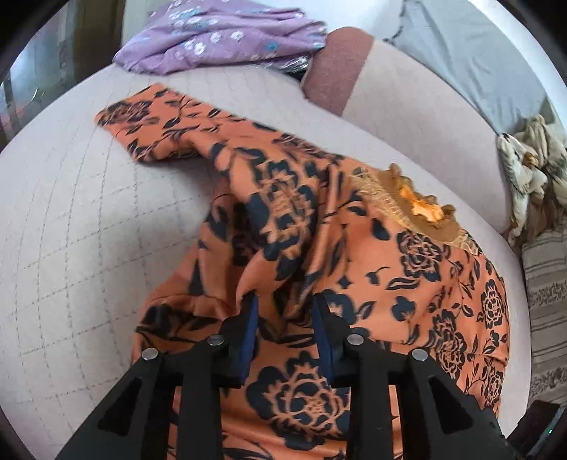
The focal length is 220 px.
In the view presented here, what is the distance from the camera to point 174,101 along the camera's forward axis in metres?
0.228

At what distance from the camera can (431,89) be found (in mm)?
316

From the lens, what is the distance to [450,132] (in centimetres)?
35.1

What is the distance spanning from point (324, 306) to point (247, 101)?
316 millimetres

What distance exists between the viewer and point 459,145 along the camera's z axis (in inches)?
14.21

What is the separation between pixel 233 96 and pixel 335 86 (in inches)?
9.00

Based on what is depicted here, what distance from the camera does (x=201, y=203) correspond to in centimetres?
16.6

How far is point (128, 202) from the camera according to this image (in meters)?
0.145

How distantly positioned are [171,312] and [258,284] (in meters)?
0.053

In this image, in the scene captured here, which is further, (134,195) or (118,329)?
(134,195)

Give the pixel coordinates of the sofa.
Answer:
(71, 227)

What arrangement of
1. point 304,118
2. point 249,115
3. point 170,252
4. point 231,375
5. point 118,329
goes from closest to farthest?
point 231,375 < point 118,329 < point 170,252 < point 249,115 < point 304,118

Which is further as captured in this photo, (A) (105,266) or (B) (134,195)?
(B) (134,195)

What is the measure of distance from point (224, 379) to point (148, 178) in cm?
17.7

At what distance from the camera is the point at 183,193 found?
0.542 ft

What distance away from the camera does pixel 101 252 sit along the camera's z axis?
118 mm

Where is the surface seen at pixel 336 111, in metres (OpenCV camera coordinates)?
(0.114, -0.282, 0.399)

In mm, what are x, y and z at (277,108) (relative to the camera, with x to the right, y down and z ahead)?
(-10, -216, 302)
